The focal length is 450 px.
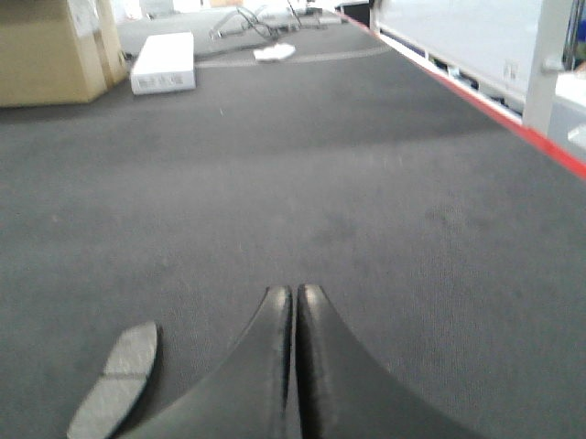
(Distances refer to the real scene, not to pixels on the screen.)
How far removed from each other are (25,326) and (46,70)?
2.531ft

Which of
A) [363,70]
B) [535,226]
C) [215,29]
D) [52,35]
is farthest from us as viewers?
[215,29]

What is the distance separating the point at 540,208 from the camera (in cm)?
47.9

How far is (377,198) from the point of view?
0.523 m

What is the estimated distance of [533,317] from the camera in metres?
0.343

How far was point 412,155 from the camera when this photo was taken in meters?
0.624

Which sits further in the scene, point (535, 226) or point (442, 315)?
point (535, 226)

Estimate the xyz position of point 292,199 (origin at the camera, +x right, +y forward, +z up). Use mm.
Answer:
(1, 536, 5)

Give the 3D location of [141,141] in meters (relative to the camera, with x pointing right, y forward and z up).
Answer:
(-0.249, 0.756, 0.104)

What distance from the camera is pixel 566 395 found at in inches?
11.14

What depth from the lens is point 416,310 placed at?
0.358 m

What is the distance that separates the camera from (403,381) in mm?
300

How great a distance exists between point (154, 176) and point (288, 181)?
0.623 ft

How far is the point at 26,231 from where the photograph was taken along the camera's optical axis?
513 millimetres

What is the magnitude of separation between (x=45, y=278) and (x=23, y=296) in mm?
26

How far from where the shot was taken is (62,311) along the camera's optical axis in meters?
0.388

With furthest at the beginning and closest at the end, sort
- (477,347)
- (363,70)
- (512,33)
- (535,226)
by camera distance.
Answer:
1. (363,70)
2. (512,33)
3. (535,226)
4. (477,347)

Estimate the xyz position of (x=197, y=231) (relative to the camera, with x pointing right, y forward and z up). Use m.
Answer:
(-0.101, 0.487, -0.030)

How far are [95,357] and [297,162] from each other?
37.4 centimetres

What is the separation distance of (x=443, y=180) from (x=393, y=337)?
273 mm

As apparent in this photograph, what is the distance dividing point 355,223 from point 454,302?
14.3cm

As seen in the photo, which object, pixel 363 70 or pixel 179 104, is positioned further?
pixel 363 70

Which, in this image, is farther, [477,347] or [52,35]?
[52,35]
